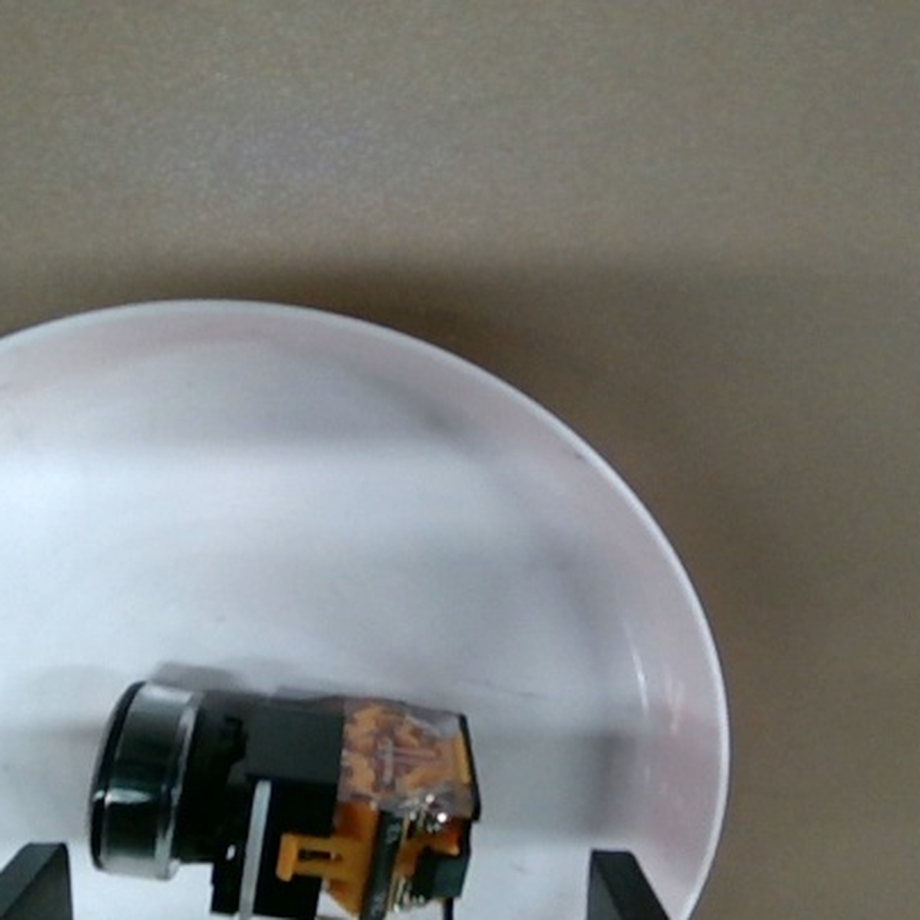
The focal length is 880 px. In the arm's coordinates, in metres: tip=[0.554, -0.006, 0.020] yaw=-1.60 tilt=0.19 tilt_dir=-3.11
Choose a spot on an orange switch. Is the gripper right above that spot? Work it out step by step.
Orange switch: at (288, 814)
Where the gripper would land: (337, 870)
Offset right in the picture ≈ -0.008 m
Offset up in the picture ≈ 0.020 m
Picture right, in the arm's axes = (cos(yaw), sin(yaw)) = (cos(-1.60), sin(-1.60)) = (-0.029, -1.000)
Picture up, in the arm's axes = (-sin(yaw), cos(yaw)) = (1.000, -0.029)
Move = offset right * picture right + offset up * picture up = -0.008 * (-0.029, -1.000) + 0.020 * (1.000, -0.029) = (0.020, 0.007) m
Goal = tip + move = (0.554, -0.006) + (0.020, 0.007) = (0.574, 0.001) m
Distance to move = sqrt(0.020^2 + 0.007^2) = 0.021 m
Lined up (within 0.02 m)? 0.021 >= 0.02, so no
